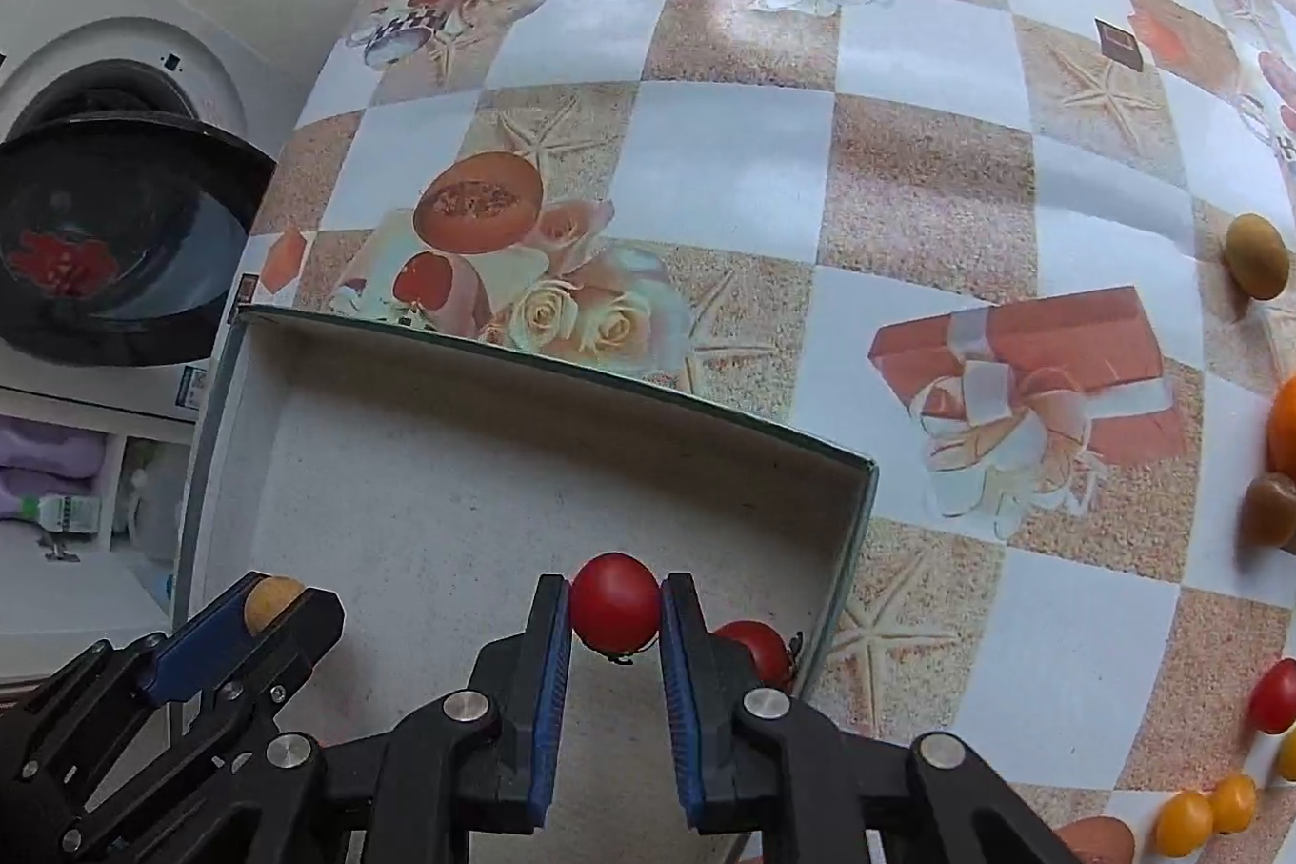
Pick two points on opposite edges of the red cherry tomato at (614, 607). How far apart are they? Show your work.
True size ≈ 2.1 cm
Edges: (614, 552), (614, 656)
Apparent size = 656 - 552 = 104 px
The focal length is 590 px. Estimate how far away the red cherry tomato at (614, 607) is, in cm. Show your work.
Depth = focal length · true size / apparent size = 590 · 2.1 / 104 = 11.9 cm
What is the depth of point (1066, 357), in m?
0.12
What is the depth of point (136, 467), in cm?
72.3
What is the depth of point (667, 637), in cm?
10.4
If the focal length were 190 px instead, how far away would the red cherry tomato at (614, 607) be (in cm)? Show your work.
Depth = focal length · true size / apparent size = 190 · 2.1 / 104 = 3.8 cm
